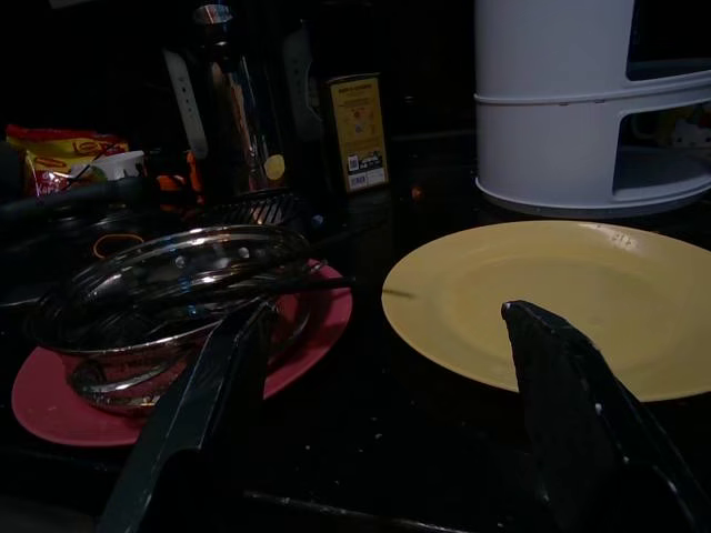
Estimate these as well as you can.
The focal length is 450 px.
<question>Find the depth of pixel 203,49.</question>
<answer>16 in</answer>
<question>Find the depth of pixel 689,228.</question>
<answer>15 in</answer>
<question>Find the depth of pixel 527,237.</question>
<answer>15 in</answer>
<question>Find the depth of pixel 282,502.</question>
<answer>7 in</answer>
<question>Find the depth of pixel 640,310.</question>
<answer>11 in</answer>
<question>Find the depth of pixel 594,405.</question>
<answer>3 in</answer>
